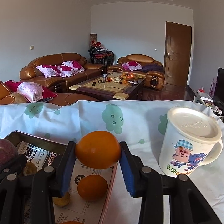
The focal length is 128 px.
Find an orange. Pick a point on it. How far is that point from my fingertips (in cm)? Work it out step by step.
Where the fingertips would meet: at (97, 147), depth ≈ 12.9 cm
Orange: at (98, 149), depth ≈ 9.9 cm
Ahead = object depth - fingertip depth = 9.9 - 12.9 = -3.0 cm
Right of the fingertips ≈ 0.0 cm
Down from the fingertips ≈ -0.6 cm
Distance = sqrt(ahead^2 + right^2 + down^2) = sqrt((-3.0)^2 + 0.0^2 + (-0.6)^2) = 3.1 cm
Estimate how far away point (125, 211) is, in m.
0.13
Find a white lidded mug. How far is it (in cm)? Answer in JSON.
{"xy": [190, 143], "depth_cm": 12.5}
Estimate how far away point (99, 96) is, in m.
1.48
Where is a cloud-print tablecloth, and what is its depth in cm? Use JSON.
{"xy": [115, 118], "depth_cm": 25.6}
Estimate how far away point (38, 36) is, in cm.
236.7
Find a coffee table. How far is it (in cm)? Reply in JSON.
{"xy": [109, 87], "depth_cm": 164.4}
